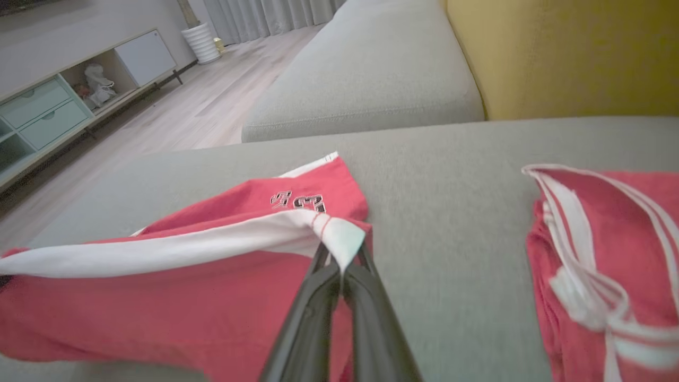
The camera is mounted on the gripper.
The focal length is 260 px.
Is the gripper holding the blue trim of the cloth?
No, the trim it holds is white.
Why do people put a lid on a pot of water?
A lid traps heat, so the water boils faster.
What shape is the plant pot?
The pot is roughly cylindrical, narrowing a little toward the bottom.
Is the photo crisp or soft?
Rather soft and hazy.
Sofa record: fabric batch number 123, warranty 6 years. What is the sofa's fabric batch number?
123
What depth would a depth sensor at the camera report for the point at x=173, y=52? Tell me briefly.
It's about 2815 millimeters away.
